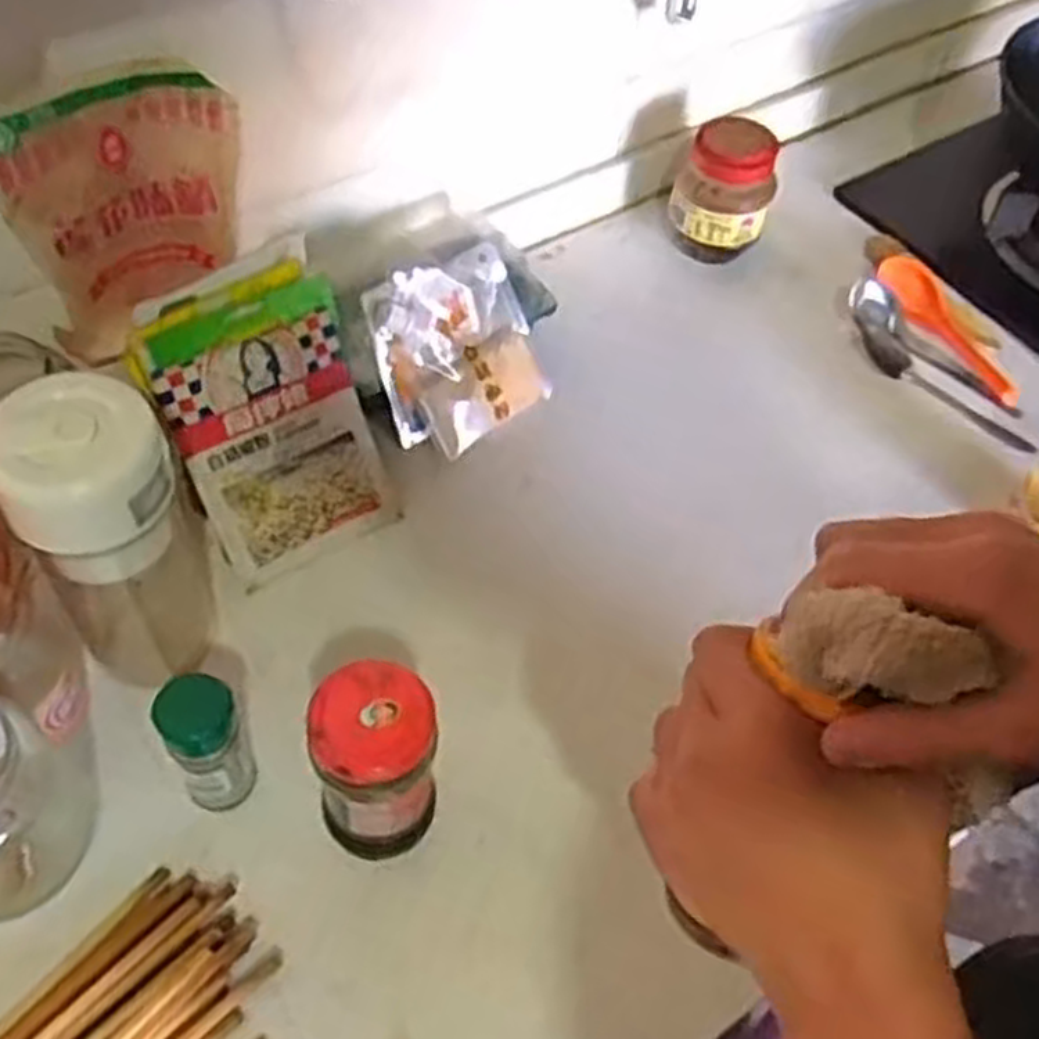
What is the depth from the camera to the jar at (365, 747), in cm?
58.8
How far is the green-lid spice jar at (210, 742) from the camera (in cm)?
60.1
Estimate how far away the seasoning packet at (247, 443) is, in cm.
72.5
